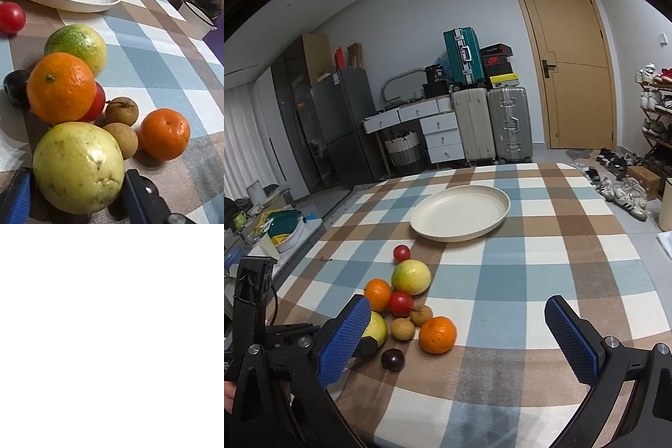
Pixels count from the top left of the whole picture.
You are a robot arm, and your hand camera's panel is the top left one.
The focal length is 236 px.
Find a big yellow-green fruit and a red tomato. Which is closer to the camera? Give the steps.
Big yellow-green fruit: at (79, 166), depth ~ 10.4 cm
Red tomato: at (9, 17), depth ~ 18.6 cm
Depths: 10.4 < 18.6
Answer: big yellow-green fruit
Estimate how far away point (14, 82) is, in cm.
15.2
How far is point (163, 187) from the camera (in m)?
0.170
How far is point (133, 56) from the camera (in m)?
0.263
